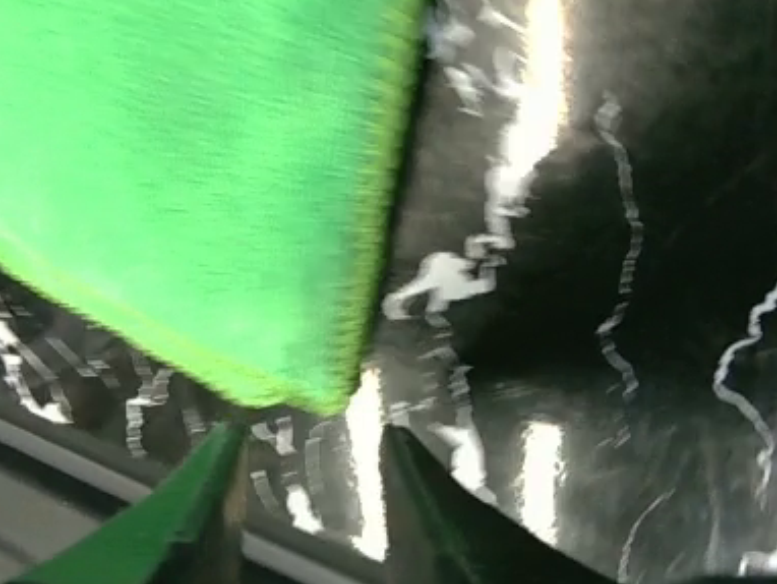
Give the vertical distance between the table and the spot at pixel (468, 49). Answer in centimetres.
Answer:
It's 0.0 centimeters up.
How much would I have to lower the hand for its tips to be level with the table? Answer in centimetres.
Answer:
The tips are 2.0 centimeters up.
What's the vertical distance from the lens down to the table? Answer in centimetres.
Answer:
The camera is at 11.0 centimeters.
